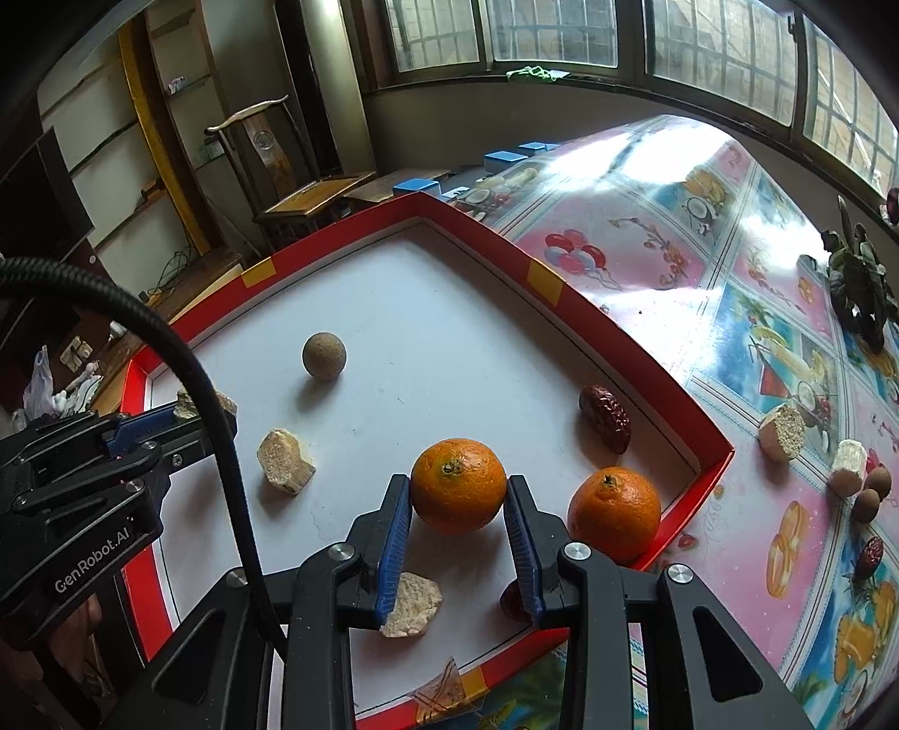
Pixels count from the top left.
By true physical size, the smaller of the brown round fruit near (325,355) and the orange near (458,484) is the brown round fruit.
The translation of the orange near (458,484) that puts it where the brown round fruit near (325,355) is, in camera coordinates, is 0.062 meters to the left, 0.048 meters up and 0.048 meters forward.
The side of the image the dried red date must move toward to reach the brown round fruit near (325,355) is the left.
